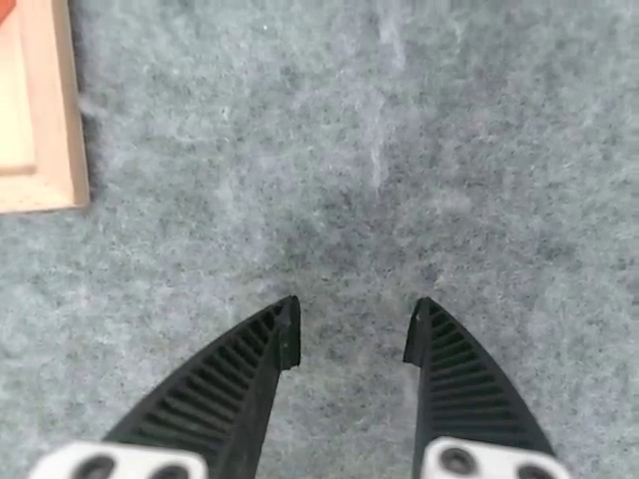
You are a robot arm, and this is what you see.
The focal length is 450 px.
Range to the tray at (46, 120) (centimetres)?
Its depth is about 12.2 cm.
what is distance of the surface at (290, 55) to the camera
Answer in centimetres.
13.2 cm from the camera.
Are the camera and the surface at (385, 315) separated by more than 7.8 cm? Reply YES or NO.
YES.
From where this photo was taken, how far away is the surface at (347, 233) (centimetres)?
It's roughly 13.6 cm from the lens.
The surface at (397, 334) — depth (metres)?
0.138 m or so.
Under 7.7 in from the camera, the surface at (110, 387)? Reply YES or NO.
YES.
